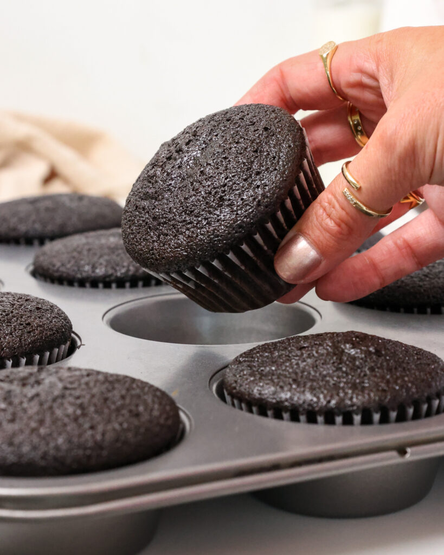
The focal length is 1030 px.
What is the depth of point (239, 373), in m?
0.30
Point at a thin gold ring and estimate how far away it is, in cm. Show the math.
Pixel: (327, 63)
Opposite edges: (326, 42), (340, 99)
Size in pixels = √((340 − 326)² + (99 − 42)²) = 59 px
Real size ≈ 2.2 cm
Distance from the camera = focal length × real size ÷ size in pixels = 1030 × 2.2 ÷ 59 = 38.4 cm
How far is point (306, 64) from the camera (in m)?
0.39
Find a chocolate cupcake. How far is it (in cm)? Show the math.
Pixel: (222, 206)
Opposite edges: (175, 287), (280, 109)
Size in pixels = √((280 − 175)² + (287 − 109)²) = 207 px
Real size ≈ 6.3 cm
Distance from the camera = focal length × real size ÷ size in pixels = 1030 × 6.3 ÷ 207 = 31.3 cm
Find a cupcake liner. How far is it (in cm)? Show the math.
Pixel: (251, 257)
Opposite edges: (203, 305), (321, 179)
Size in pixels = √((321 − 203)² + (305 − 179)²) = 173 px
Real size ≈ 5.3 cm
Distance from the camera = focal length × real size ÷ size in pixels = 1030 × 5.3 ÷ 173 = 31.6 cm
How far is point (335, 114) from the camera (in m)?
0.41
